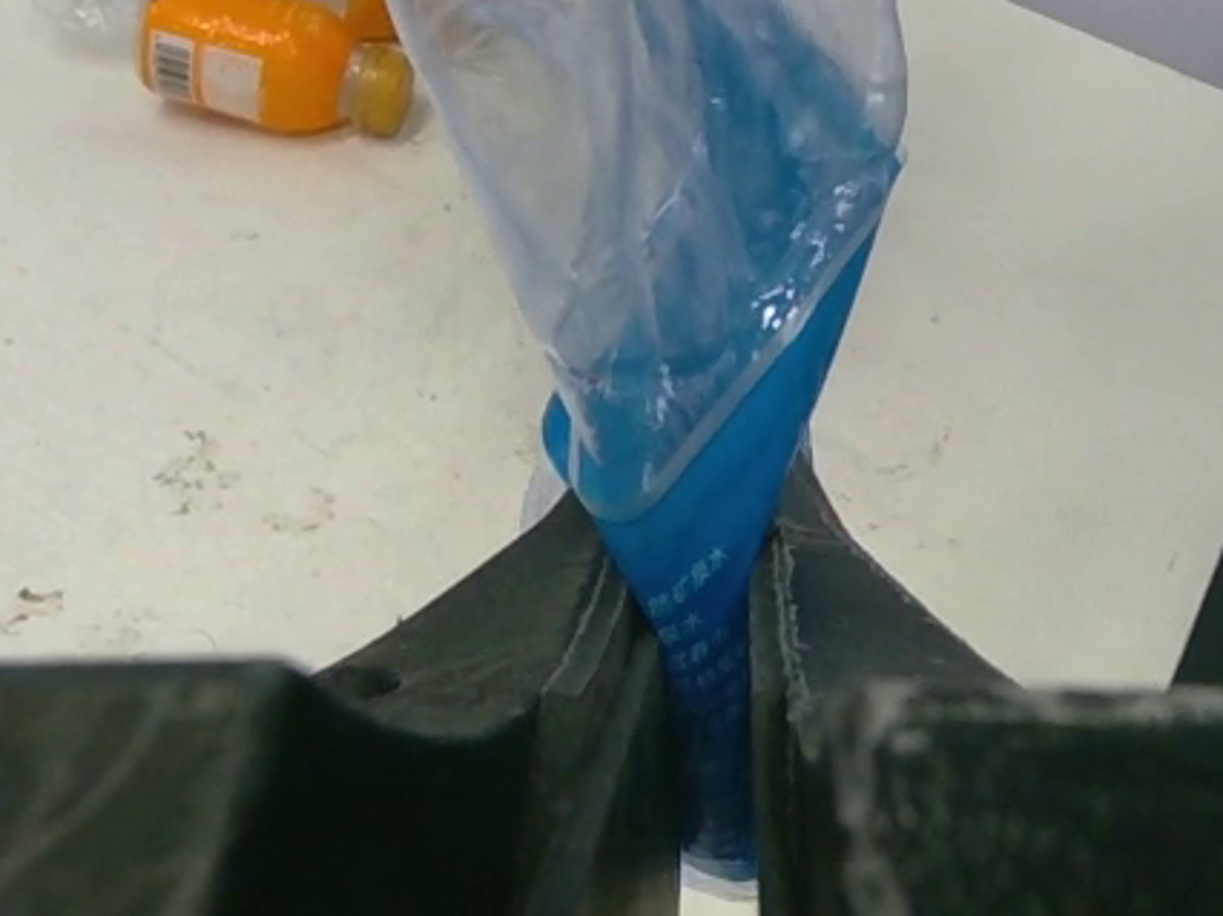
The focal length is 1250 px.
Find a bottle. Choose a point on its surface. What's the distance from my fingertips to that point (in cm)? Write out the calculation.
Where the fingertips would meet: at (717, 452), depth: about 14.9 cm
Bottle: at (254, 58), depth: about 56.3 cm
Ahead = object depth - fingertip depth = 56.3 - 14.9 = 41.4 cm
Right of the fingertips: about -22.5 cm
Down from the fingertips: about -13.2 cm
Straight-line distance = sqrt(ahead^2 + right^2 + down^2) = sqrt(41.4^2 + (-22.5)^2 + (-13.2)^2) = 48.9 cm
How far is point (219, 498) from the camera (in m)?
0.46
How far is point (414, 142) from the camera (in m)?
0.61
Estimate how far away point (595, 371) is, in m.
0.09
